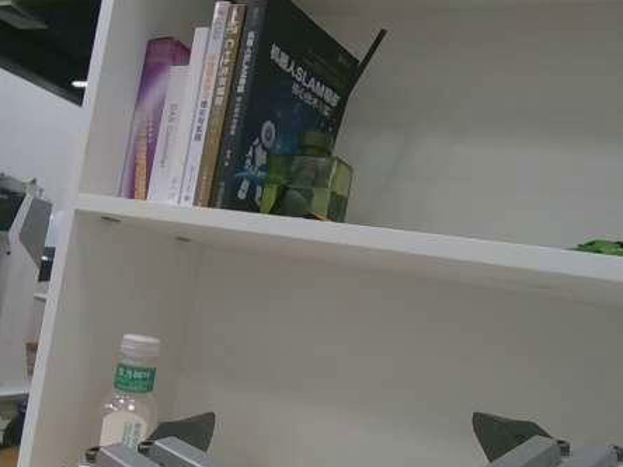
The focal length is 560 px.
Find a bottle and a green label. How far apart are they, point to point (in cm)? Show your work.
Bottle: at (128, 408), depth ≈ 57.1 cm
Green label: at (132, 379), depth ≈ 57.8 cm
Difference in the image plane ≈ 2.9 cm
Depth difference = 57.8 - 57.1 = 0.7 cm
Total distance = √(difference in the image plane² + depth difference²) = √(2.9² + 0.7²) = 3.0 cm
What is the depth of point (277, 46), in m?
0.611
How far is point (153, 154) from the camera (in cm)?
64.1
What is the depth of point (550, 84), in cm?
64.0
